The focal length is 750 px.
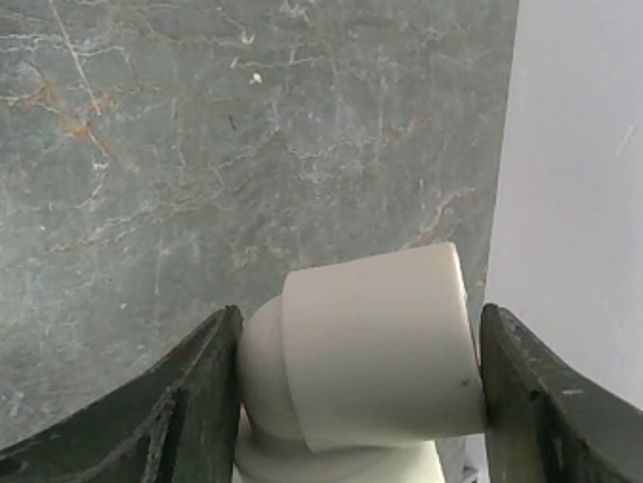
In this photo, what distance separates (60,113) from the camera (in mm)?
321

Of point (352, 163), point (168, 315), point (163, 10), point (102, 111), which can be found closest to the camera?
point (102, 111)

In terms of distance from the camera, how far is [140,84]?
0.359 metres

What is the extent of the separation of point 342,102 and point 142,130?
0.648 feet

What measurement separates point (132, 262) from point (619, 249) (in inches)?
25.37

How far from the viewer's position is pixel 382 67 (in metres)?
0.575

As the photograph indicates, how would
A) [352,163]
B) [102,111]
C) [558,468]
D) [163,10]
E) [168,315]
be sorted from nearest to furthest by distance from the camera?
[558,468]
[102,111]
[163,10]
[168,315]
[352,163]

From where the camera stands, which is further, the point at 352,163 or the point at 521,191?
the point at 521,191

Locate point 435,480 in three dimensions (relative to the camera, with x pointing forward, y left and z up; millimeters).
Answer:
(142, -22, -45)

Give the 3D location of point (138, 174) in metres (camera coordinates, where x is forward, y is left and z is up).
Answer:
(0.365, 0.087, 0.032)

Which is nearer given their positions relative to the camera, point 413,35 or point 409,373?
point 409,373

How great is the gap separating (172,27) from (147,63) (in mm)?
26

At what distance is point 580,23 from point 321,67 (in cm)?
51.0

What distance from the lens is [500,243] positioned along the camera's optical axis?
2.979ft

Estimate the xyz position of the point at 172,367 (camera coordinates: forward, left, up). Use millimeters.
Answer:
(106, 21, -17)

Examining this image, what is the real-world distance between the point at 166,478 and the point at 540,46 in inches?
35.46

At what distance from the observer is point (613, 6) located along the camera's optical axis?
857 millimetres

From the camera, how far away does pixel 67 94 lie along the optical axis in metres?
0.323

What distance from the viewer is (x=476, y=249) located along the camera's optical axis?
32.69 inches

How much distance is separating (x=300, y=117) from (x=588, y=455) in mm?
422

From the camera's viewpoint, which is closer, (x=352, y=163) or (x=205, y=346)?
(x=205, y=346)

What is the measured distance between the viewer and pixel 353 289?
13.0 cm

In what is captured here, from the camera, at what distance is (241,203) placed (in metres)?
0.438
